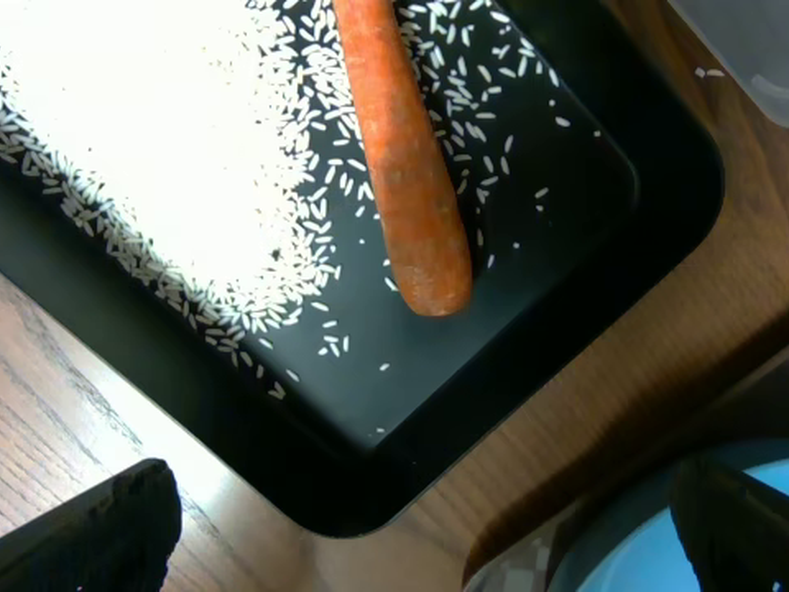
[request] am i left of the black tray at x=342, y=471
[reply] No.
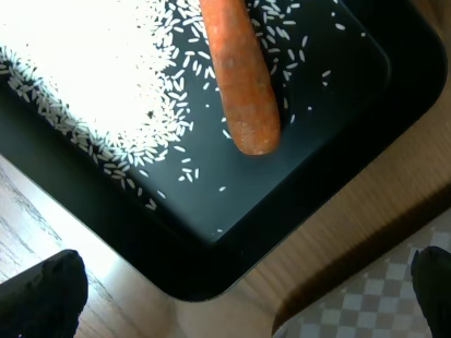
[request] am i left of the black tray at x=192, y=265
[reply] No.
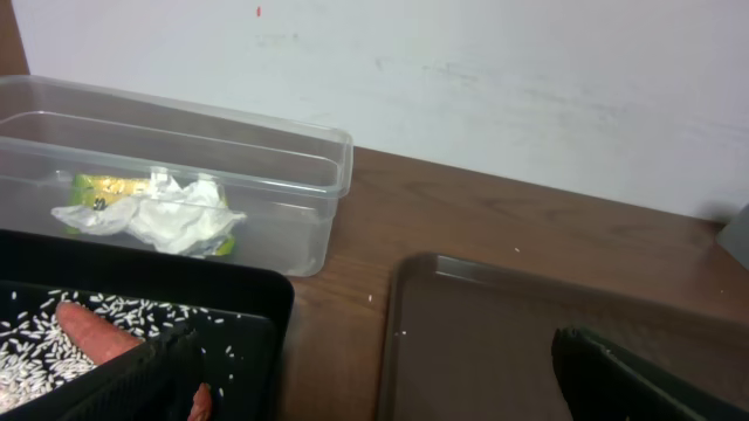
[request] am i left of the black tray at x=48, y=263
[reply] No.
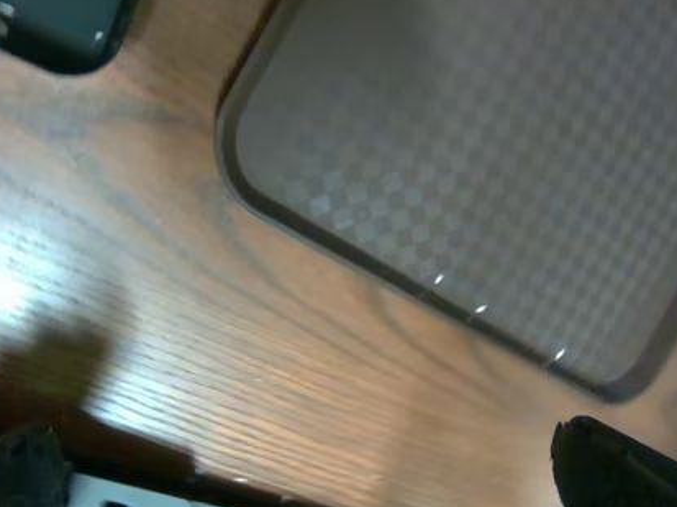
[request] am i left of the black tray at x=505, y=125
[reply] Yes.
